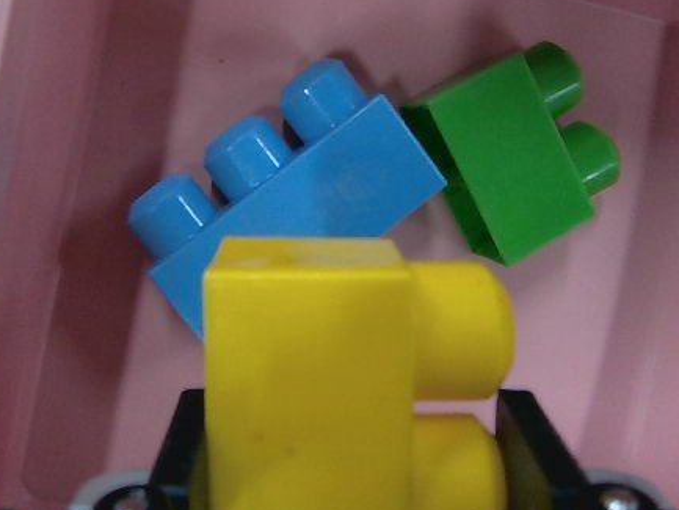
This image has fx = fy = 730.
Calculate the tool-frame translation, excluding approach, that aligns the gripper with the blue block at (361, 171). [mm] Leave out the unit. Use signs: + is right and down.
4, -44

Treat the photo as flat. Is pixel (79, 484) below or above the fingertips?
below

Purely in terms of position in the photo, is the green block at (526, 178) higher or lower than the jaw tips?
higher

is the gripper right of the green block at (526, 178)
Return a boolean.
false

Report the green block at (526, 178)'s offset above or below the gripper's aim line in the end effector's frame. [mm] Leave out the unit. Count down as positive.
-41

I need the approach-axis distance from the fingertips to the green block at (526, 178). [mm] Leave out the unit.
93

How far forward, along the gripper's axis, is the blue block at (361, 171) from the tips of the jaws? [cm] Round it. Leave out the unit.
8

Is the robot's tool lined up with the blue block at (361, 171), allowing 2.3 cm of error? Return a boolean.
false

